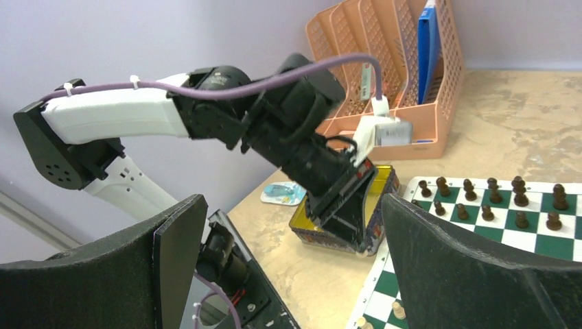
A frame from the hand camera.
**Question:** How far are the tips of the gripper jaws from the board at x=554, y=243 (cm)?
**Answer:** Something like 41.2 centimetres.

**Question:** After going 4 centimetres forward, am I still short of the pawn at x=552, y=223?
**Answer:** Yes

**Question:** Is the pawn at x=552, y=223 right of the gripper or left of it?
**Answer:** I'm going with right.

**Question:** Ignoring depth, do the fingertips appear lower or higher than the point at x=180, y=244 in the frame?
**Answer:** In the frame, the fingertips appear higher than the point at x=180, y=244.

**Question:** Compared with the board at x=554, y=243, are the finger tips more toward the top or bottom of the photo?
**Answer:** The finger tips are closer to the top edge than the board at x=554, y=243.

